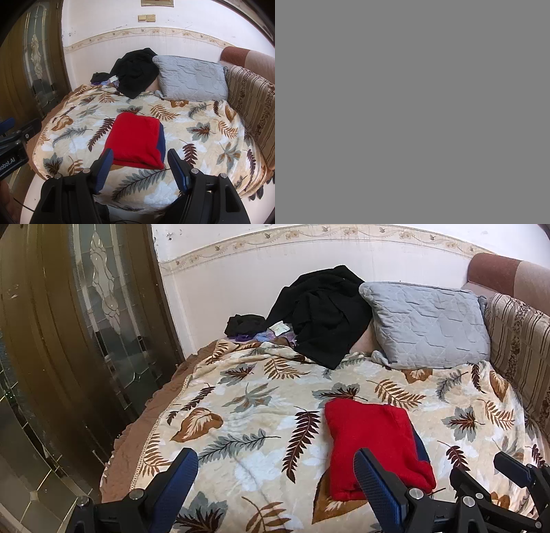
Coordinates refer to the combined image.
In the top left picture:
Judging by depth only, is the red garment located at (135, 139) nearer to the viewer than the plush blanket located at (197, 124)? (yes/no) yes
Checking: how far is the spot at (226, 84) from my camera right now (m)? 0.581 m
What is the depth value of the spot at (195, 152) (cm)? 34.4 cm
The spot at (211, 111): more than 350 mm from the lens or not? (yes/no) yes
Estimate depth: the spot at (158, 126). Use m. 0.403 m
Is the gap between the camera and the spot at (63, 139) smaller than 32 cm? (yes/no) no
